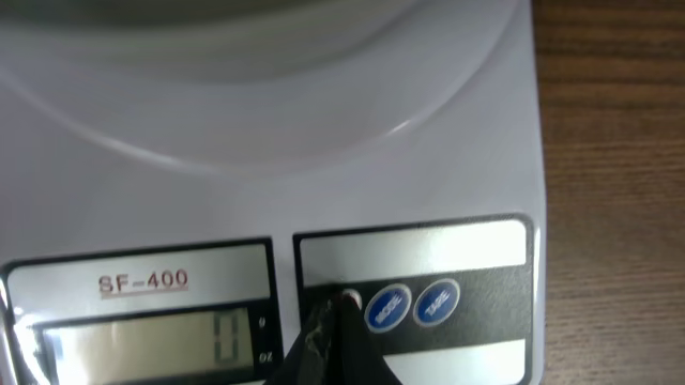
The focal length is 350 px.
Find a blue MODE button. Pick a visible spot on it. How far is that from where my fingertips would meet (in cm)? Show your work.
Where the fingertips would meet: pixel (339, 315), depth ≈ 9.5 cm
Blue MODE button: pixel (389, 306), depth ≈ 9.9 cm
Forward = object depth − fingertip depth = 9.9 − 9.5 = 0.4 cm
Right of the fingertips ≈ 1.4 cm
Down from the fingertips ≈ -0.1 cm
Distance = √(forward² + right² + down²) = √(0.4² + 1.4² + (-0.1)²) = 1.5 cm
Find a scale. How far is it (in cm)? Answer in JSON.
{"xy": [255, 167], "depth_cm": 8.9}
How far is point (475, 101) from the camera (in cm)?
9.7
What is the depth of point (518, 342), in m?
0.105
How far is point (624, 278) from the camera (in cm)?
12.7
